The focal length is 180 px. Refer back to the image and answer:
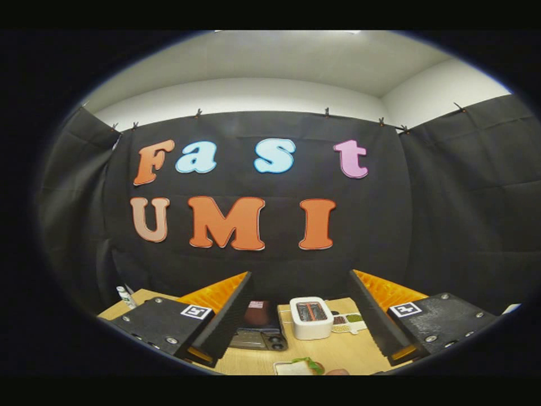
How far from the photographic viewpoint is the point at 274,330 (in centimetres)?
43.8

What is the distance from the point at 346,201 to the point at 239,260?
0.64 metres

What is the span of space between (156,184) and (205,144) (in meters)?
0.39

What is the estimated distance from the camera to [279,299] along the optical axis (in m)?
0.83

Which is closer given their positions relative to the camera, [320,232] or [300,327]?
[300,327]

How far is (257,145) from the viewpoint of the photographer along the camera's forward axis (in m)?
0.93

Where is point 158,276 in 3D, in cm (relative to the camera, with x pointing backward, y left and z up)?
(-86.0, 68.6, -46.9)

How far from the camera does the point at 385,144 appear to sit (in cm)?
95.1

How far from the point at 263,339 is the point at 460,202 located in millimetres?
1143

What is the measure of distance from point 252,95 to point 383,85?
1649mm

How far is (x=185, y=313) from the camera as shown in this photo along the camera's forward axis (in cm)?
7.4

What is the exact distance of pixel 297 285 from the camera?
84.4cm

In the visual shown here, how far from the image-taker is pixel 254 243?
0.87 metres

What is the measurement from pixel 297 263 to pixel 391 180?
77.1 cm

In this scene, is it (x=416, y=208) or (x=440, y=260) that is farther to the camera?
(x=416, y=208)

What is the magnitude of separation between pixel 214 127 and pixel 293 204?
2.247 feet

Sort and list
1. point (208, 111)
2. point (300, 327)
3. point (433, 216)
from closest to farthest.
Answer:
1. point (300, 327)
2. point (433, 216)
3. point (208, 111)

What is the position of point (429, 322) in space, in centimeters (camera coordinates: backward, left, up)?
(-4.1, -7.0, -6.4)

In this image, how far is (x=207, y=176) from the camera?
0.92m

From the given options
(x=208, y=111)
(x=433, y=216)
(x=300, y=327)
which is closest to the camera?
(x=300, y=327)

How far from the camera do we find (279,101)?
1703mm

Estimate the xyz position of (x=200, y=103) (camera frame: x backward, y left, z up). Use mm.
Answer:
(-1656, 825, 1249)
